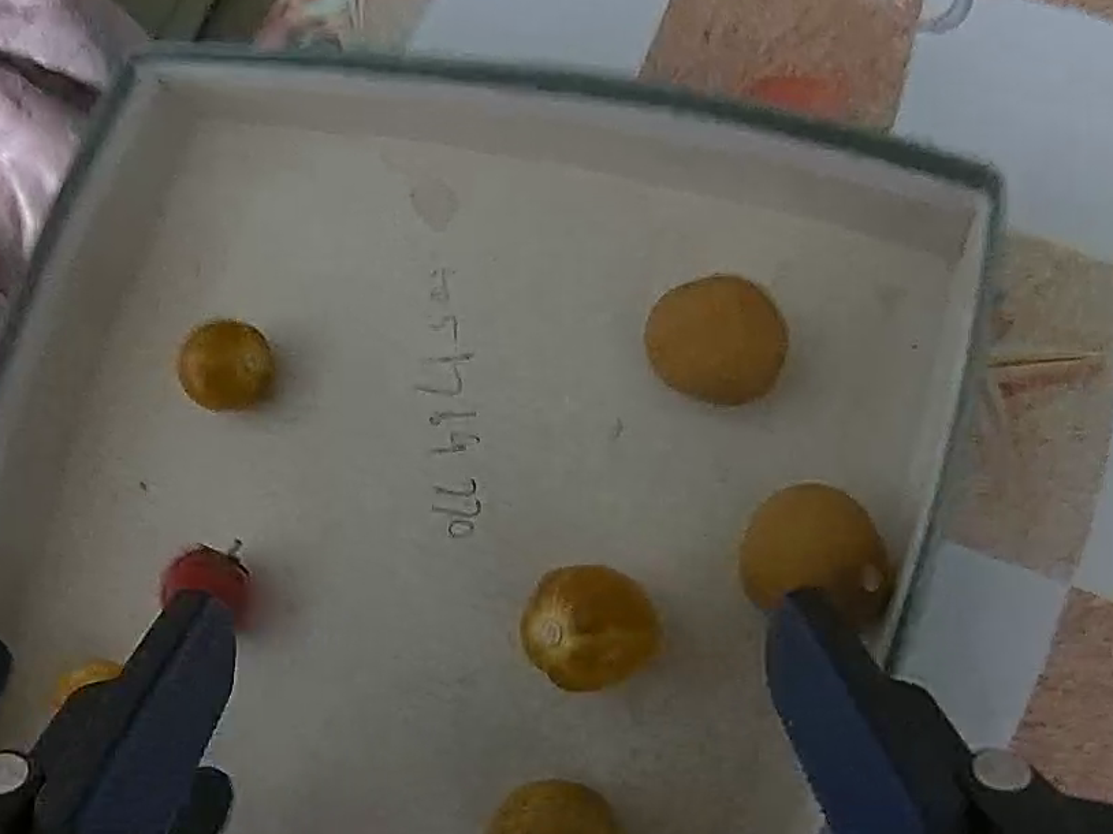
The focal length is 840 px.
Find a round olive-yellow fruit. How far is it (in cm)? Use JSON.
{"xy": [719, 341], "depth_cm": 14.1}
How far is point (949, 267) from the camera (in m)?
0.150
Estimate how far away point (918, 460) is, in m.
0.143
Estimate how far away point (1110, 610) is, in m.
0.123
